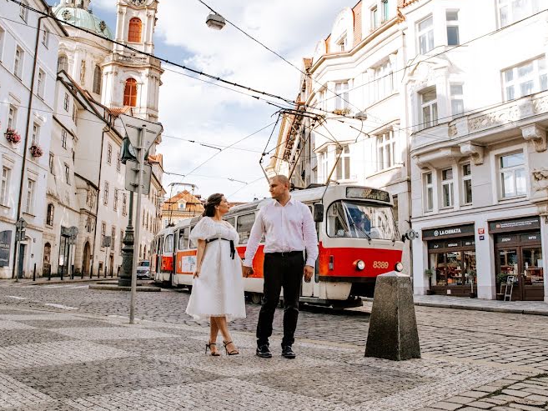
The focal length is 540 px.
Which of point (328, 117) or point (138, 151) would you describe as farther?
point (328, 117)

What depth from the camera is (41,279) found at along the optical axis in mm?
29785

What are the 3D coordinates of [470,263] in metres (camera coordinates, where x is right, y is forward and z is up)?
(8.23, 22.74, -2.44)

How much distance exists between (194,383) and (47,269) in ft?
112

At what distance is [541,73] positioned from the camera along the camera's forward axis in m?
20.8

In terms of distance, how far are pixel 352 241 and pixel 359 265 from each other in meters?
0.59

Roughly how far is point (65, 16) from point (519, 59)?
70.7 m

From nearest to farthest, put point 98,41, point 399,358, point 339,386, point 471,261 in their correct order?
point 339,386
point 399,358
point 471,261
point 98,41

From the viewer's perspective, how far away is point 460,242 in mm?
23209

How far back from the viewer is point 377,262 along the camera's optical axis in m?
12.8

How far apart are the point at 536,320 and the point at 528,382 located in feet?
30.7

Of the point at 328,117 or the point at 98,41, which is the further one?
the point at 98,41

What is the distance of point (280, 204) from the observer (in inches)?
227

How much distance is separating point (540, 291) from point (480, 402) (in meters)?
18.4

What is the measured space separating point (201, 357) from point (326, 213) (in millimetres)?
8258

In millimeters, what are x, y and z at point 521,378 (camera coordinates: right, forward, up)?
(2090, 4591, -1463)

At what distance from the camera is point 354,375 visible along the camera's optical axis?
448 centimetres

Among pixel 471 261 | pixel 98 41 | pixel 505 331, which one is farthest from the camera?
pixel 98 41

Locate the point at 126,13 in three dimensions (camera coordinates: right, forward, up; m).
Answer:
(-19.63, 72.42, 25.52)

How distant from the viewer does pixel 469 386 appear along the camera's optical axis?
420cm

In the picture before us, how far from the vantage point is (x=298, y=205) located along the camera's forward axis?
5.77 meters

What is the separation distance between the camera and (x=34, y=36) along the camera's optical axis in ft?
104

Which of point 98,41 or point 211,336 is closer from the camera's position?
point 211,336
